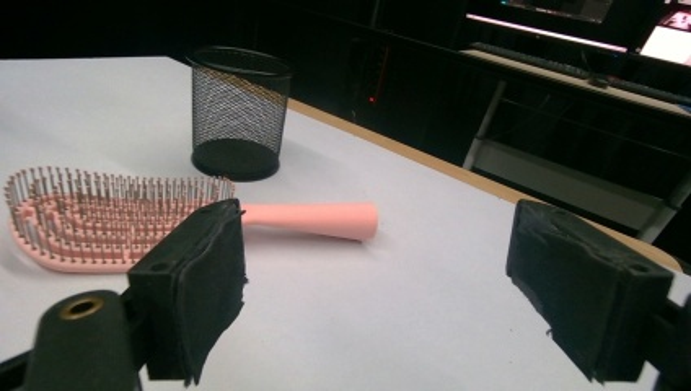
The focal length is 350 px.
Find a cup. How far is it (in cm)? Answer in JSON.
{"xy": [238, 113], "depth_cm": 28.6}
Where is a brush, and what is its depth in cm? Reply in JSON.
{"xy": [123, 215], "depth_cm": 21.9}
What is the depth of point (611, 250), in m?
0.070
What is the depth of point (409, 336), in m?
0.207
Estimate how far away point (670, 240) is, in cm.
155.9
